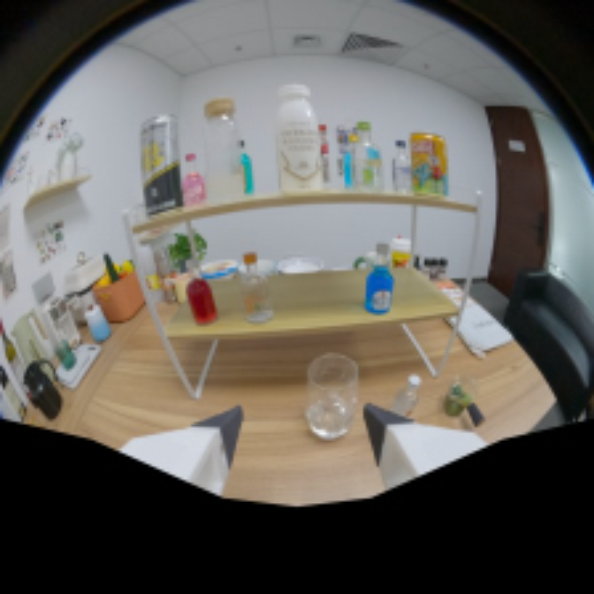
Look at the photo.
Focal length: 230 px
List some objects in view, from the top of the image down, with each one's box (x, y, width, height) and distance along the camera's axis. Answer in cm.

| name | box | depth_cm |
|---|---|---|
| white bottle | [276, 85, 48, 109] | 20.9 |
| clear bottle with cork | [204, 98, 40, 106] | 20.6 |
| black and silver can | [141, 114, 42, 101] | 20.8 |
| small clear plastic bottle | [355, 122, 30, 72] | 23.7 |
| yellow can | [411, 133, 37, 63] | 21.3 |
| white bottle | [392, 141, 19, 53] | 31.1 |
| pink bottle | [183, 154, 24, 53] | 33.4 |
| two-tier wooden shelf | [125, 191, 355, 207] | 37.1 |
| blue liquid bottle | [366, 244, 29, 72] | 30.1 |
| clear bottle with cork | [241, 252, 32, 72] | 30.2 |
| red liquid bottle | [186, 260, 31, 64] | 30.8 |
| orange basket | [93, 270, 53, 51] | 61.1 |
| clear drinking glass | [305, 353, 53, 87] | 31.4 |
| white bottle | [392, 374, 30, 42] | 28.3 |

